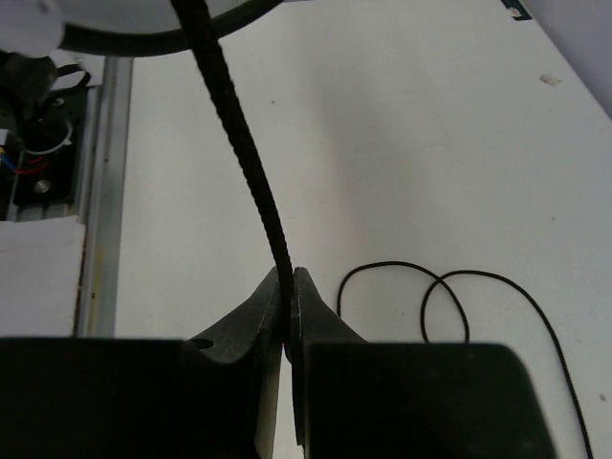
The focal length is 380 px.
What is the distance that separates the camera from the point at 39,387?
3.1 cm

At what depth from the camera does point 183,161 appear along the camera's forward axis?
0.50 m

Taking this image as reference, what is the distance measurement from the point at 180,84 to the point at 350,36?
0.29 m

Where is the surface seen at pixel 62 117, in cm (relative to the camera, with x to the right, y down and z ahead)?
(-32.3, -15.7, 49.1)

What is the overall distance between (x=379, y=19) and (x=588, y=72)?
0.35 metres

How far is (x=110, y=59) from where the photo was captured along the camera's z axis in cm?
60.5

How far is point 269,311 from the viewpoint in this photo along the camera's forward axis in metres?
0.10

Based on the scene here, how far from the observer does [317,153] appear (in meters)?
0.51

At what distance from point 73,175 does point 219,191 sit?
19.2 centimetres

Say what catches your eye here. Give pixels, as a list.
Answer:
- black ribbed strand (239, 143)

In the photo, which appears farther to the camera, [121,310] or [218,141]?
[218,141]

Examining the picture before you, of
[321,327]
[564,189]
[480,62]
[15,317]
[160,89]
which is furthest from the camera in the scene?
[480,62]

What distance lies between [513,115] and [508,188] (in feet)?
0.46

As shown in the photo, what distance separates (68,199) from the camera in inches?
18.37

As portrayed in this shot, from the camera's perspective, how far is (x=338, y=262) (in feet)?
1.43

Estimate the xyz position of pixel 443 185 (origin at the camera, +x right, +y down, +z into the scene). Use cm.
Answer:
(17.9, -6.6, 48.8)

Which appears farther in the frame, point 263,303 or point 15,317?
point 15,317

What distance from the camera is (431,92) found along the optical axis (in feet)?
1.87
